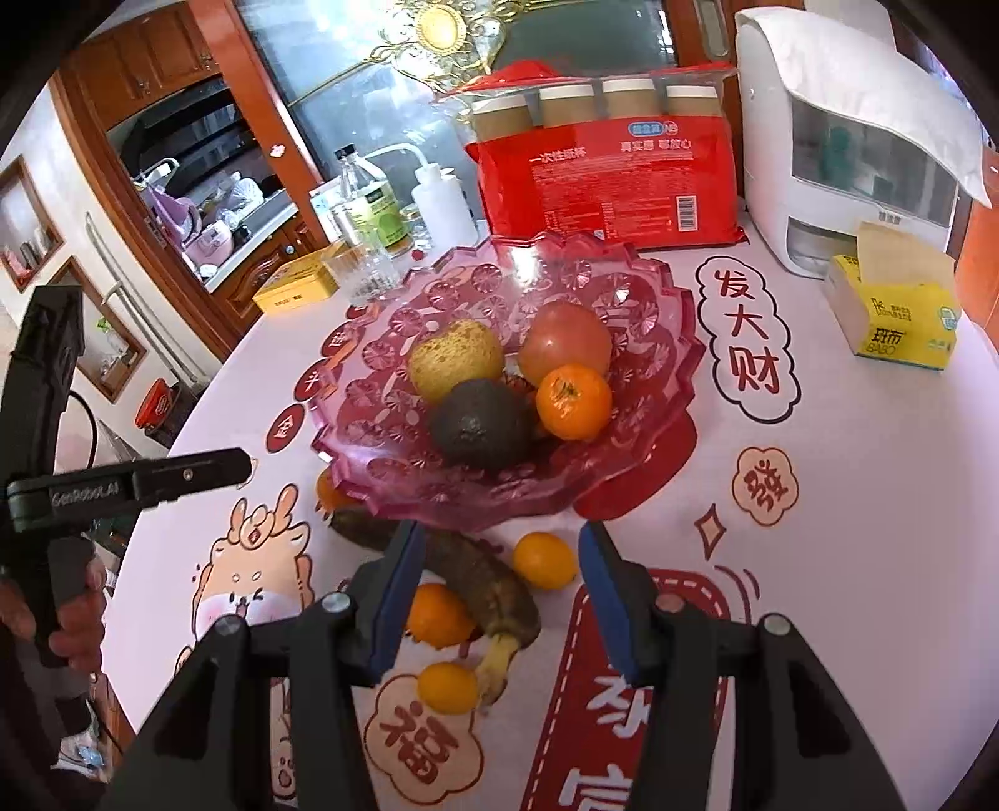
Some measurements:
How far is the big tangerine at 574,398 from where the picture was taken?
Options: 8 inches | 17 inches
8 inches
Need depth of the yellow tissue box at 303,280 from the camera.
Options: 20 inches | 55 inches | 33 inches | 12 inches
20 inches
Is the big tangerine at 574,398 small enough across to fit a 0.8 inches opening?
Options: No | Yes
No
